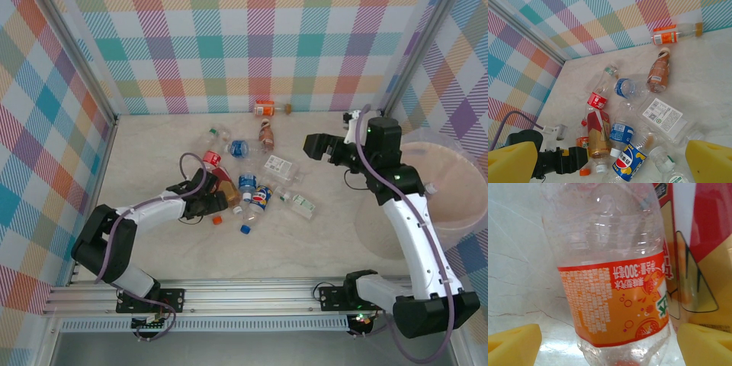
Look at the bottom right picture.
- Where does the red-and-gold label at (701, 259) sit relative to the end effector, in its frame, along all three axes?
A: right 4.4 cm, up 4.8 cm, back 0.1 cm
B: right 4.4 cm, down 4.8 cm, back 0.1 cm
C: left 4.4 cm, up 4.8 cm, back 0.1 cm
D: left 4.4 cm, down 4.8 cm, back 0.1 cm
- A
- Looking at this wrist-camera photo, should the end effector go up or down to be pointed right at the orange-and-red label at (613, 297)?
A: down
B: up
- B
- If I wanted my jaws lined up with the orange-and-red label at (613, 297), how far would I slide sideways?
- Right 0.2 cm.
